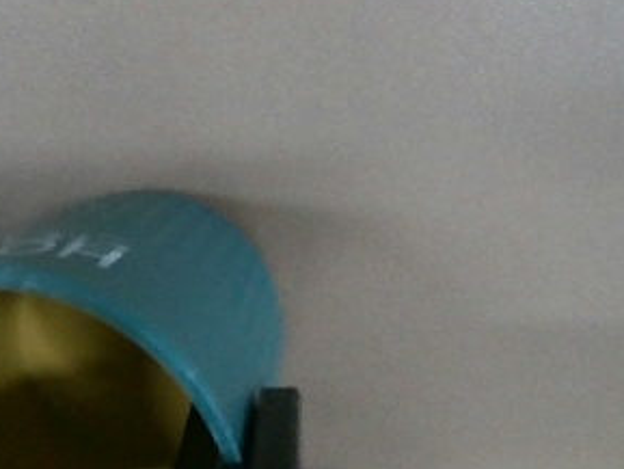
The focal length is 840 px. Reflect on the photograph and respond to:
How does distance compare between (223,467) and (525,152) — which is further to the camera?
(525,152)

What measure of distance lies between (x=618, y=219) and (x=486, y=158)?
38 millimetres

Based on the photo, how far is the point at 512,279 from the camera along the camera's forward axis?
225mm

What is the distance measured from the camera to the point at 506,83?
0.21 meters

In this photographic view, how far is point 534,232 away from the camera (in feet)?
0.73

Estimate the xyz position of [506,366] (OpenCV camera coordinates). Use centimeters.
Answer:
(5.2, 3.5, 23.0)

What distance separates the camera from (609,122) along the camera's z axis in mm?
215

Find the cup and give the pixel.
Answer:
[111, 295]

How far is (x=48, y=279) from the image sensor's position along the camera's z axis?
0.13 meters

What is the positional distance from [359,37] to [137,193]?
0.233ft

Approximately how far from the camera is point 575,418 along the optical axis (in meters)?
0.23

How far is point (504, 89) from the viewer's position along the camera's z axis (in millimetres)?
214

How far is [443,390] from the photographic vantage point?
23.2 cm

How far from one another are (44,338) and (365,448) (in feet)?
0.30

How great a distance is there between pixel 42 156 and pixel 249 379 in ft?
0.32

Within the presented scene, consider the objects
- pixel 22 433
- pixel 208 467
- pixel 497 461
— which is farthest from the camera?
pixel 497 461

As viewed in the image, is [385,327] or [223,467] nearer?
[223,467]

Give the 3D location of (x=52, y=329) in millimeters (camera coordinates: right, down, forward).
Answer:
(-68, 24, 222)
